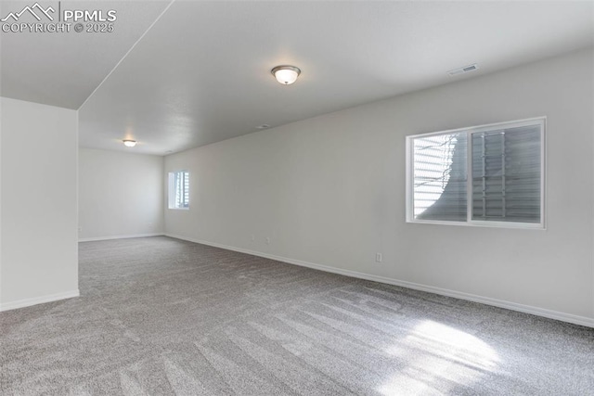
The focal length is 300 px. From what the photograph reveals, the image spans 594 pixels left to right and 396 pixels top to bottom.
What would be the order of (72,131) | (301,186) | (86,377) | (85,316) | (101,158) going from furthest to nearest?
(101,158) > (301,186) > (72,131) > (85,316) > (86,377)

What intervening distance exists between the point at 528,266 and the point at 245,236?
199 inches

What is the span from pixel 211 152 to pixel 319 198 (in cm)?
385

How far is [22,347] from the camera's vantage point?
2.46 metres

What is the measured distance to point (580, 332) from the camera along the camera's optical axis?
272 cm

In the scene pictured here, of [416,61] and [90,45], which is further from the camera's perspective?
[416,61]

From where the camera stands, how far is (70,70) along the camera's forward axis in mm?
2750

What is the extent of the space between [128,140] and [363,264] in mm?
5961

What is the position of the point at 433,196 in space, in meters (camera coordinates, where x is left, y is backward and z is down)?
(-1.81, -4.02, -0.02)

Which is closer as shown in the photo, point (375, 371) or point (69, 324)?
point (375, 371)

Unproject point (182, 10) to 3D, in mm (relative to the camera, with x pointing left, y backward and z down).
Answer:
(821, -2182, -1344)

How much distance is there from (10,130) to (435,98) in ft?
16.4

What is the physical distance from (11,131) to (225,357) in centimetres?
349

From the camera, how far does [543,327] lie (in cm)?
283

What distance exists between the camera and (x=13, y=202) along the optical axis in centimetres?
343

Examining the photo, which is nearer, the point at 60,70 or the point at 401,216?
the point at 60,70

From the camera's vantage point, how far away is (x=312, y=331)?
2.76 meters

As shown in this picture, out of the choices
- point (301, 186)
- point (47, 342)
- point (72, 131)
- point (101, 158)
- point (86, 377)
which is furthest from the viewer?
point (101, 158)

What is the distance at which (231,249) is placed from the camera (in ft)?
23.2

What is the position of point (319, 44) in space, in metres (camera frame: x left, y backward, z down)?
(-0.20, -2.72, -1.38)

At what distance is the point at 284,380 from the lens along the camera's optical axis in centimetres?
203

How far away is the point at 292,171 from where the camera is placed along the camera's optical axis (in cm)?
565

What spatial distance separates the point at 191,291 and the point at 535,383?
11.4 ft
